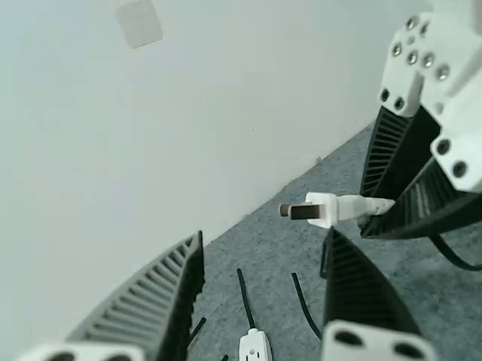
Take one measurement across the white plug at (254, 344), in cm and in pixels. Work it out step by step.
True span ≈ 3.1 cm
Endpoints: (239, 344), (269, 344)
Span in pixels = 269 - 239 = 30 px
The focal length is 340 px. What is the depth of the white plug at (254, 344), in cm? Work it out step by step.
Distance from the camera = focal length * true span / span in pixels = 340 * 3.1 / 30 = 35.1 cm
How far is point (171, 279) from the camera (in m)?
0.10
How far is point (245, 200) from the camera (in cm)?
62.0
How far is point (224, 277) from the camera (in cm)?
49.8
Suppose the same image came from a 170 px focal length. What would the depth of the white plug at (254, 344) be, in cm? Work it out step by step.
Distance from the camera = focal length * true span / span in pixels = 170 * 3.1 / 30 = 17.6 cm
